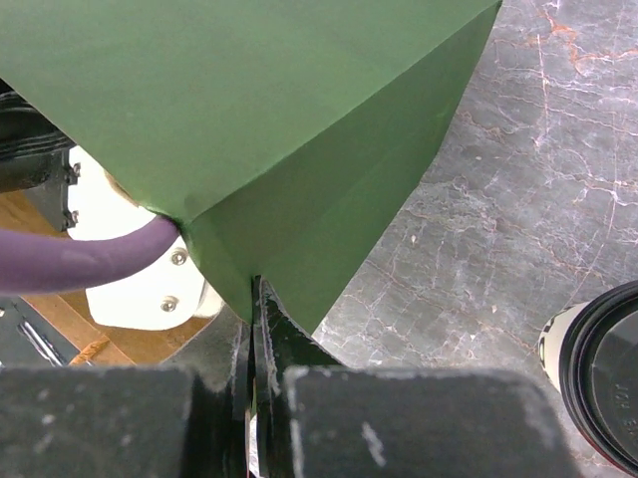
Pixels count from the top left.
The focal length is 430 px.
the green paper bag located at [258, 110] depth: 12.1 centimetres
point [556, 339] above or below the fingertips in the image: below
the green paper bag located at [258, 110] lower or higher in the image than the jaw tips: higher
